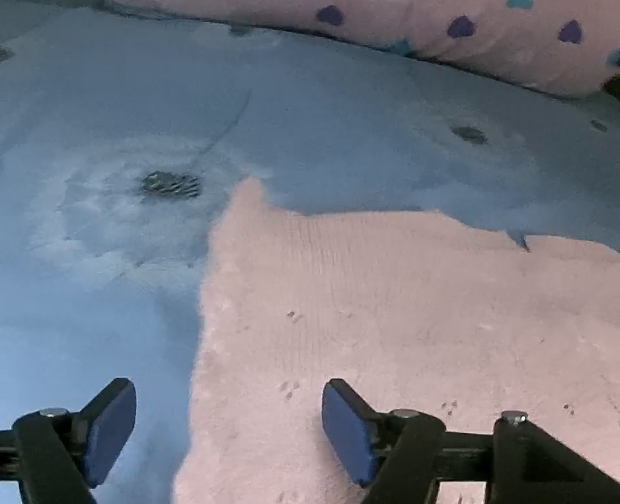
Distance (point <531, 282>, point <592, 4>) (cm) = 55
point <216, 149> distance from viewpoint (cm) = 39
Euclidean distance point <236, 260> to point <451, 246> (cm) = 16
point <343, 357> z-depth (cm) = 23
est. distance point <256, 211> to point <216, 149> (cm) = 12
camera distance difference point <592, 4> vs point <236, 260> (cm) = 33
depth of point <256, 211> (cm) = 29
